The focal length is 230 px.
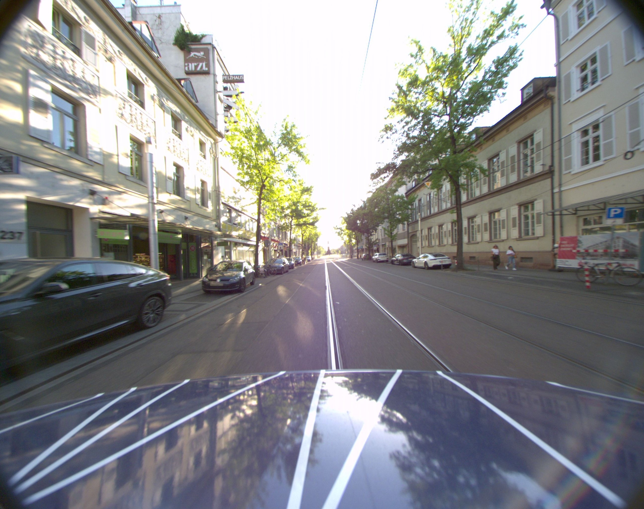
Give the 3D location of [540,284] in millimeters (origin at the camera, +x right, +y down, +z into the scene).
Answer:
(9789, 1247, 10173)

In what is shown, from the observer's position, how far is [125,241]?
8.73m

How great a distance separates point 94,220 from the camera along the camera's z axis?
28.5 feet

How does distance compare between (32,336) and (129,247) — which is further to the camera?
(129,247)

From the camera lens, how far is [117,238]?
8622mm

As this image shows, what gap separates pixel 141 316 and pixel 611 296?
14.0 metres

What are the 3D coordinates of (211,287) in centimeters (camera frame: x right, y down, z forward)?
(-476, 130, 965)

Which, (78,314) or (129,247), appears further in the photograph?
(129,247)

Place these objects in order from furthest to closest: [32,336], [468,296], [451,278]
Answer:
1. [451,278]
2. [468,296]
3. [32,336]

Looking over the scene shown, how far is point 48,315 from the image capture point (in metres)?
3.40

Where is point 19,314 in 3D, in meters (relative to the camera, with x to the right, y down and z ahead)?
(-4.21, 0.80, 3.14)

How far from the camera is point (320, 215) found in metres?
53.9

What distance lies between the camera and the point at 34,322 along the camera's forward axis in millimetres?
3234

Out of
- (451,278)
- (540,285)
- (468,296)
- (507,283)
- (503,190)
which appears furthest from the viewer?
(503,190)

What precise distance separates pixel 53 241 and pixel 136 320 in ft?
23.7

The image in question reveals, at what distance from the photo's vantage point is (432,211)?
29.2m

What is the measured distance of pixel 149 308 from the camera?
211 inches

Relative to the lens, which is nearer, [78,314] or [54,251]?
[78,314]

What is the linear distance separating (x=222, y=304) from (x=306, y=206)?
26.0 m

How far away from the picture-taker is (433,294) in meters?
8.73

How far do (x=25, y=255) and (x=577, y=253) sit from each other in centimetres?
2317

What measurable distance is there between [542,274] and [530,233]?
3889 mm

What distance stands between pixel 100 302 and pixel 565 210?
18.7m
